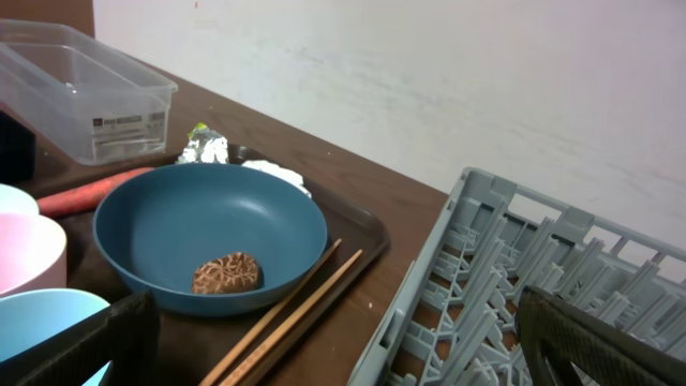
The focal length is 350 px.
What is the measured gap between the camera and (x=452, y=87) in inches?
21.95

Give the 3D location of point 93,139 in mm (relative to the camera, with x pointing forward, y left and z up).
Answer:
(413, 295, 61)

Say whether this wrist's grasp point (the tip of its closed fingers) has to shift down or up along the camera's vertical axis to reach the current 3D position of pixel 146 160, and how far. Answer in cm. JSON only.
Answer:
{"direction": "up", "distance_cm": 7.6}

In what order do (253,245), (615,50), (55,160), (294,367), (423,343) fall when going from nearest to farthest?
(294,367) < (423,343) < (253,245) < (55,160) < (615,50)

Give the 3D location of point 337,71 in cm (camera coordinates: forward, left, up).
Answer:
(63.7, 0.5, 22.0)

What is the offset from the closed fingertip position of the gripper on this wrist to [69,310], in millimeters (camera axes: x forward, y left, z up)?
(84, 140, -27)

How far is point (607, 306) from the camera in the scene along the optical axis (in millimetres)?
369

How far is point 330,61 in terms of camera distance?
25.06 inches

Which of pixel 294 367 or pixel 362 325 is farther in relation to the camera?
pixel 362 325

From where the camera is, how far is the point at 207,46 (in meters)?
0.754

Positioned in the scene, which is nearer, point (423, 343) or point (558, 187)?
point (423, 343)

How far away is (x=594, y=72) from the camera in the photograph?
1.548 ft

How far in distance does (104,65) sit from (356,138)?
17.13 inches

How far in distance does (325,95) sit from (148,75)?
301mm

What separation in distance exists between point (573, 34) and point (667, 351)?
0.394 m

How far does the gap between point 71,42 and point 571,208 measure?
0.811 meters

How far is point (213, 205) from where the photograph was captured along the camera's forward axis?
1.304ft

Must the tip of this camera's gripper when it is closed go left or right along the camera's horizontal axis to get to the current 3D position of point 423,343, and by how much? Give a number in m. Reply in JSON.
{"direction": "right", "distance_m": 0.072}

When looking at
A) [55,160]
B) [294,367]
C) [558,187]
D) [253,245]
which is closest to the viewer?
[294,367]

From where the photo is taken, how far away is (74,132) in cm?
40.6

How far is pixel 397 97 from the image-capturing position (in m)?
0.603

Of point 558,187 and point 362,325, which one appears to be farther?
point 558,187

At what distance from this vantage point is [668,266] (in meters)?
0.511

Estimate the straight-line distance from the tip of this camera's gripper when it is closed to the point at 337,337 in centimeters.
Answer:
22.8

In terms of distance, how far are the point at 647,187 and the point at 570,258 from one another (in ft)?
0.584

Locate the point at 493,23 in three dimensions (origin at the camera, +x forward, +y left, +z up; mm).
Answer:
(504, -224, 245)

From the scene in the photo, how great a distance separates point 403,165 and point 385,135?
64mm
